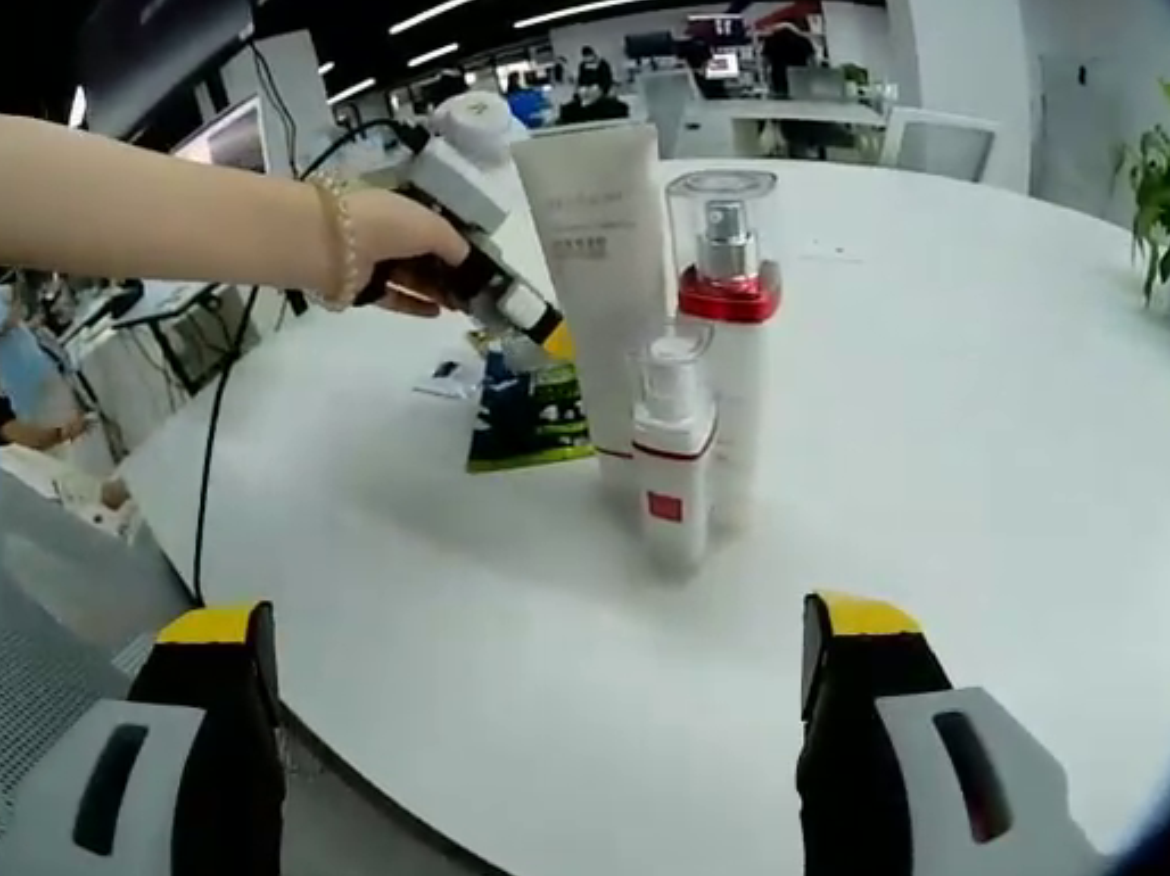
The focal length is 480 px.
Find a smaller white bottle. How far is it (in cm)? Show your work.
Pixel: (672, 438)
Edges: (633, 448), (711, 448)
Span in the image = 711 - 633 = 78 px
True span ≈ 2.9 cm
Distance from the camera = focal length · true span / span in the image = 480 · 2.9 / 78 = 17.8 cm
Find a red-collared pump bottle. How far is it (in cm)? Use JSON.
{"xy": [729, 287], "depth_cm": 16.1}
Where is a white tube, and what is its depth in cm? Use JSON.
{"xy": [592, 187], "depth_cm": 17.4}
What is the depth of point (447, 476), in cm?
31.1
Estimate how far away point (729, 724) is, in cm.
14.8
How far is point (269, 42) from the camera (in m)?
3.00
